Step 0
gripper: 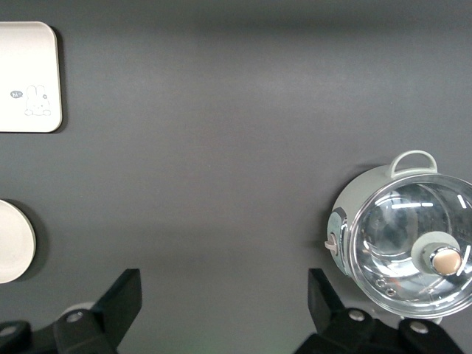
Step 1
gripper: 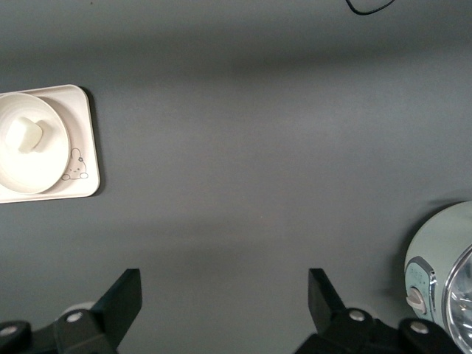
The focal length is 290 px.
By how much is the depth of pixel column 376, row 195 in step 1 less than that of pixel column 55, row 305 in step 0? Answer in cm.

14.3 cm

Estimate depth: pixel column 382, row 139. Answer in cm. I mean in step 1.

50.8 cm

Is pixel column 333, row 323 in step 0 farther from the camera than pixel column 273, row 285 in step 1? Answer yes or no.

no

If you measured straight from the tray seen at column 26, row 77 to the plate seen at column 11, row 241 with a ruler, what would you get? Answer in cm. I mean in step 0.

36.9 cm

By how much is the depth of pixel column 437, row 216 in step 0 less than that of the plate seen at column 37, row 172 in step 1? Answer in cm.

8.8 cm

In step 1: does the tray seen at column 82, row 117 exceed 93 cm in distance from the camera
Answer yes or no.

no

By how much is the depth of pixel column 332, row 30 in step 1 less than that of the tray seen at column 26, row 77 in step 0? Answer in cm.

10.3 cm

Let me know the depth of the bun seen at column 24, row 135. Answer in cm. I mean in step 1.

56.3 cm

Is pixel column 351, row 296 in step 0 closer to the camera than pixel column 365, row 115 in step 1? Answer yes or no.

no

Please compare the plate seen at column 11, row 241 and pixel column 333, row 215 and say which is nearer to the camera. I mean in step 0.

pixel column 333, row 215

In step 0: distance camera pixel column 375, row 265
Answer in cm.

52.0 cm

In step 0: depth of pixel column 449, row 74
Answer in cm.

54.4 cm

